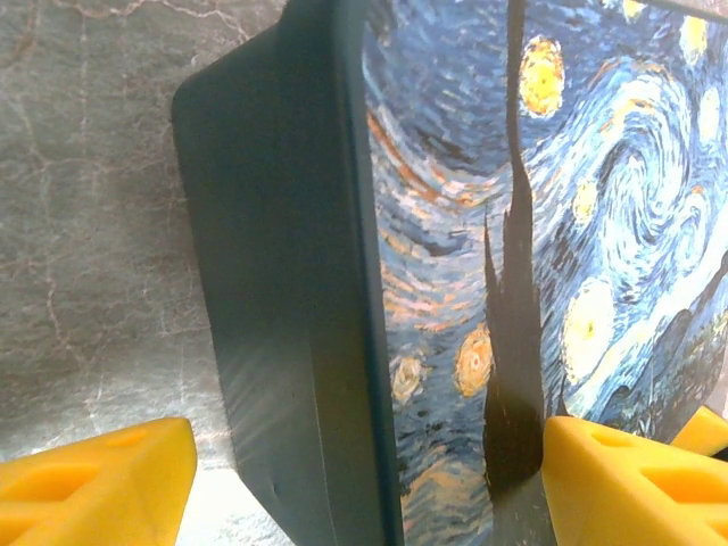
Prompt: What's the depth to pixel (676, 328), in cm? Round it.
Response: Around 13 centimeters.

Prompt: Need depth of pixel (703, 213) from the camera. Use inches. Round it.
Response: Close to 5 inches.

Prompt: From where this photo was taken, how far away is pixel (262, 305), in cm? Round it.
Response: Depth: 9 centimeters.

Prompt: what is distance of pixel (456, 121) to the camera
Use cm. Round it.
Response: Estimated at 7 centimeters.

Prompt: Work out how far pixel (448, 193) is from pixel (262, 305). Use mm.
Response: Straight line: 42 millimeters.

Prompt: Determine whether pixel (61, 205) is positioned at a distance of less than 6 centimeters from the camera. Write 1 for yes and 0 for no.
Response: 0

